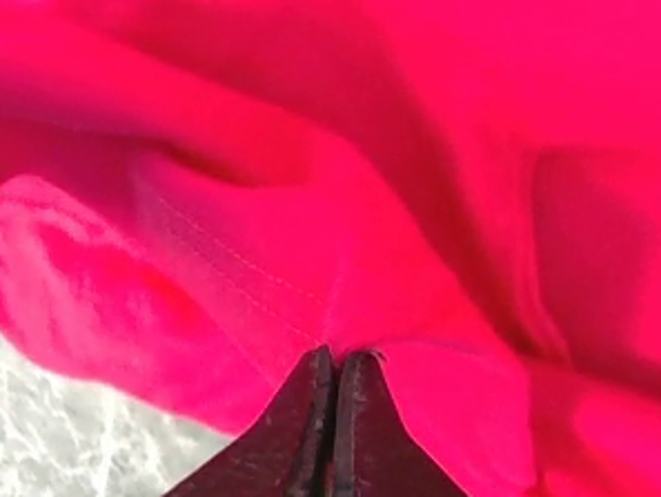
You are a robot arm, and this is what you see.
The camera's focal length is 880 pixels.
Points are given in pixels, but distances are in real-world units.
point-to-point distance the spot at (490, 41)–the spot at (290, 206) = 5.4 cm
the spot at (490, 41) range from camera = 18.0 cm
the spot at (172, 426) distance from viewpoint = 33.4 cm
the spot at (290, 206) depth estimate = 18.4 cm
estimated 3D distance, the spot at (517, 212) to the spot at (299, 168) = 4.9 cm
nearer of the spot at (377, 435) and the spot at (439, 355) = The spot at (377, 435)
